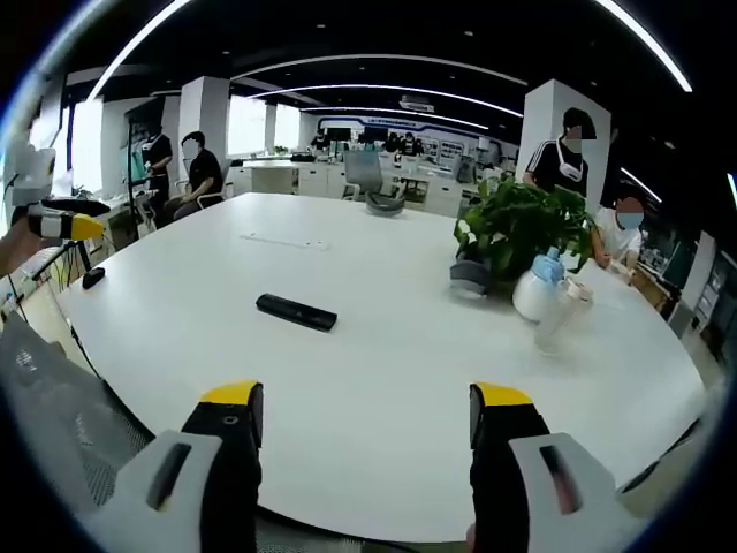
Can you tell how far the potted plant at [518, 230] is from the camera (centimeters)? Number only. 44.7
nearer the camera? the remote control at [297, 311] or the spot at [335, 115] remote control at [297, 311]
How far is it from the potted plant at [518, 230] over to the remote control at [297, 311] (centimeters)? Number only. 47.9
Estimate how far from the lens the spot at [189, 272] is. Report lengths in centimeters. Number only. 49.3
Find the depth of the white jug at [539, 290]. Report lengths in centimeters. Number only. 40.1
